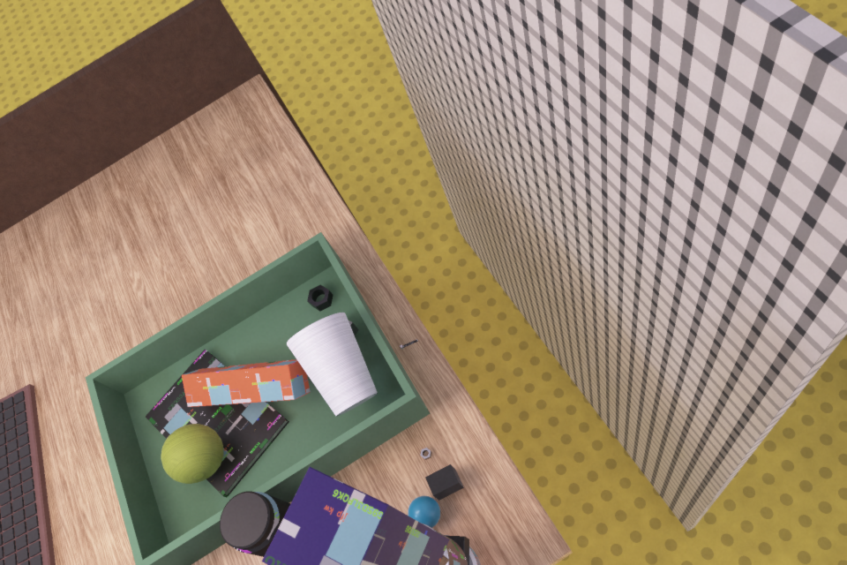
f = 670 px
**Question:** Is the cup at (333, 362) nearer the camera than the nut at (324, 301), or is it the reverse?
**Answer:** the cup

**Question:** From the block at (444, 482), how far is the cup at (333, 362)?
**Answer:** about 7.9 in

**Question:** Distance from the ball at (424, 510) to point (225, 538)?
**Answer:** about 9.0 in

**Question:** Camera-to-ball at (424, 510) range?
**Answer:** about 31.5 in

